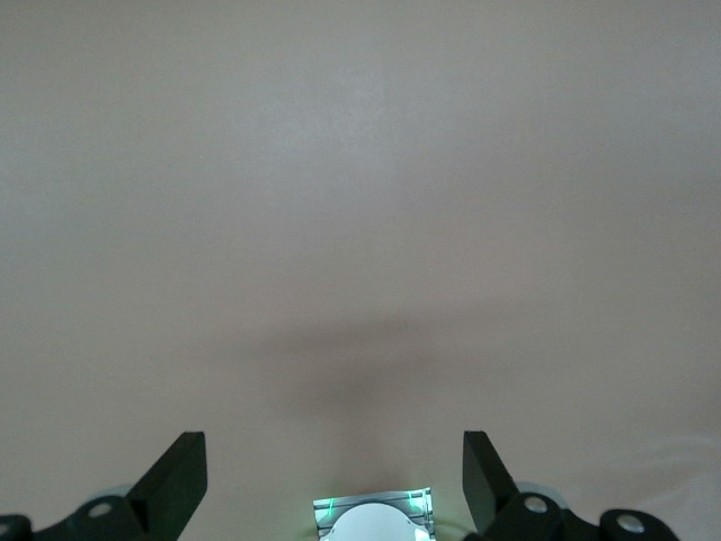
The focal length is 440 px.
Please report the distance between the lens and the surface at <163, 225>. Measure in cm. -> roughly 62.6 cm
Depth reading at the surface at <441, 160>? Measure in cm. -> roughly 61.9 cm
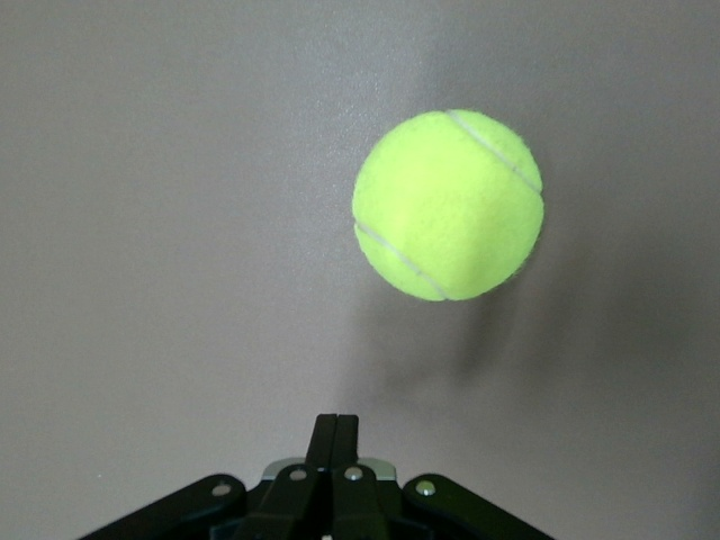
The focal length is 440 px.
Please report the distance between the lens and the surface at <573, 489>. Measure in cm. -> roughly 18.8 cm
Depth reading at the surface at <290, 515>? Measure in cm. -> roughly 9.4 cm
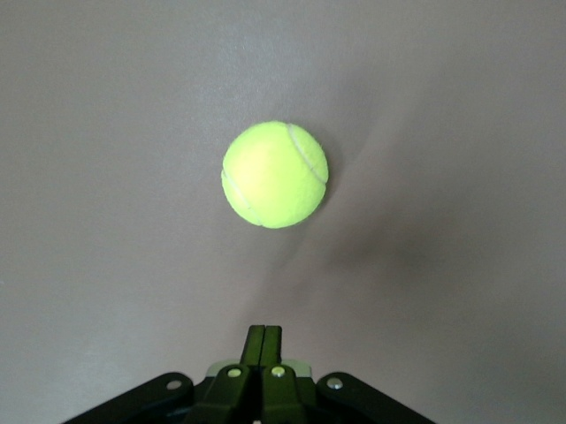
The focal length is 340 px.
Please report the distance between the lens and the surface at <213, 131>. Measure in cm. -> roughly 21.7 cm
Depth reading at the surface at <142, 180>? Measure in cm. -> roughly 23.1 cm
